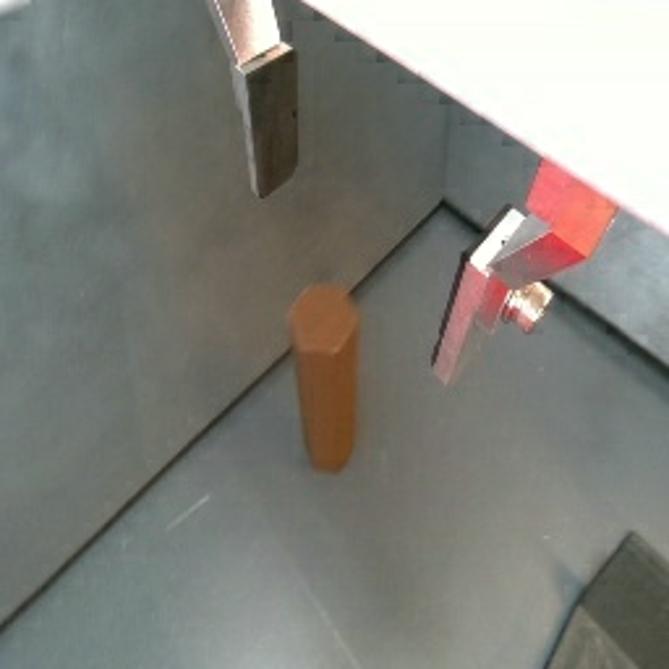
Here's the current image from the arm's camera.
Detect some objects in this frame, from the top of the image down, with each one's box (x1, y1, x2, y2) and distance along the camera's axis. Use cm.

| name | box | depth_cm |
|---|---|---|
| brown hexagonal prism | [290, 285, 358, 470] | 18.9 |
| dark gray block | [549, 533, 669, 669] | 20.5 |

